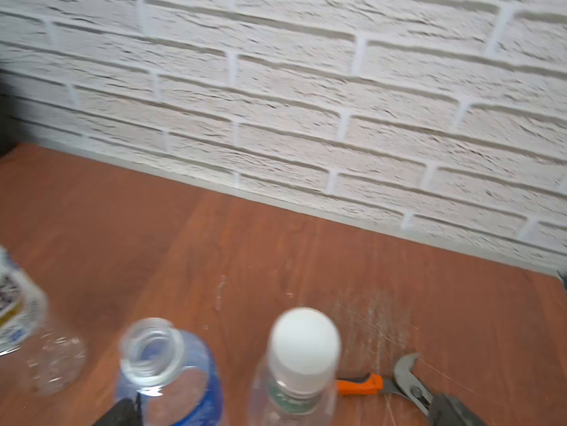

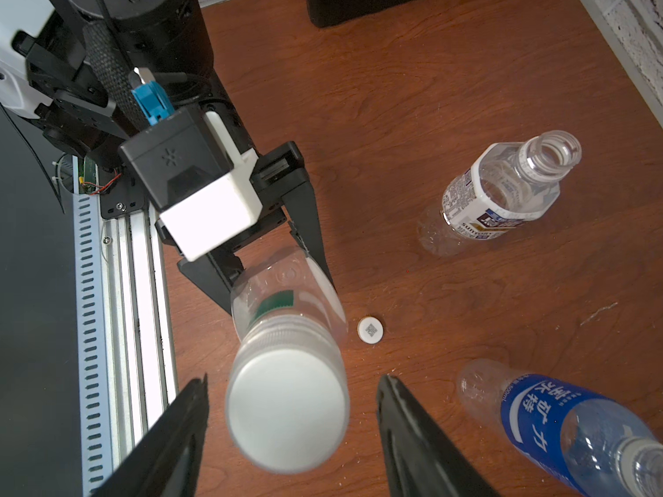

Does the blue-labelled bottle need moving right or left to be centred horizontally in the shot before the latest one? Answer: right
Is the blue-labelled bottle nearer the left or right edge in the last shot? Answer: right
